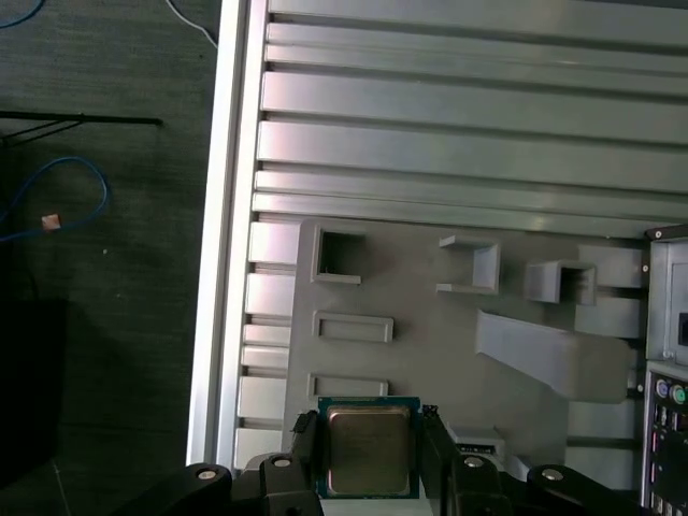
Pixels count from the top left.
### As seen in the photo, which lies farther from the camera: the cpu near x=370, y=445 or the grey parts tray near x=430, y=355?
the grey parts tray

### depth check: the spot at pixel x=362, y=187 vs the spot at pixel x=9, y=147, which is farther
the spot at pixel x=9, y=147

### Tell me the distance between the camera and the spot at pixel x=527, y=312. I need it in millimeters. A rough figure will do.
approx. 329 mm

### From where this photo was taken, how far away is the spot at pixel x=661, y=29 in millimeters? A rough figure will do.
approx. 344 mm

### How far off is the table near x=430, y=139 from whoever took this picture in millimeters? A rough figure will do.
approx. 337 mm

